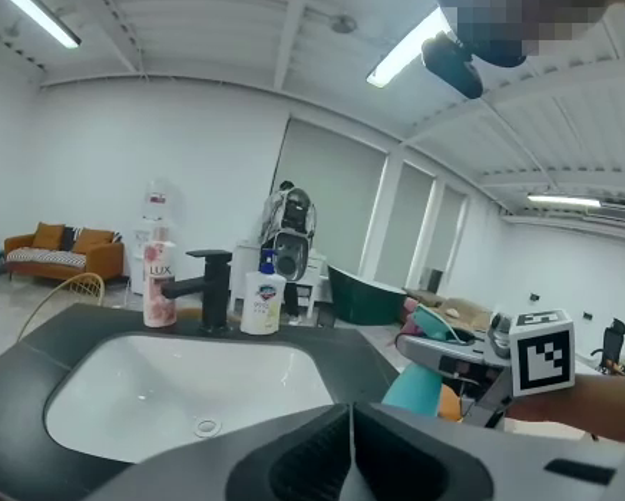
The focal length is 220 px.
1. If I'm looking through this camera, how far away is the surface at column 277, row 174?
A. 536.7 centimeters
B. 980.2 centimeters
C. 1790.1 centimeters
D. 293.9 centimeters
D
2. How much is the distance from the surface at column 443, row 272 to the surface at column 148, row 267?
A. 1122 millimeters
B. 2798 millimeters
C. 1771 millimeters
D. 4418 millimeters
D
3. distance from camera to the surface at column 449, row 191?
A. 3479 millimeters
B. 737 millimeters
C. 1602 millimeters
A
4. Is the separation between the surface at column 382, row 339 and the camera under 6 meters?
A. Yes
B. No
A
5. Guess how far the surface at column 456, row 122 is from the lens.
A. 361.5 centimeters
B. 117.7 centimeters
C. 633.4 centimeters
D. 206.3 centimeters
D
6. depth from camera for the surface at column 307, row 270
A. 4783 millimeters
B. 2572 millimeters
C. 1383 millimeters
B
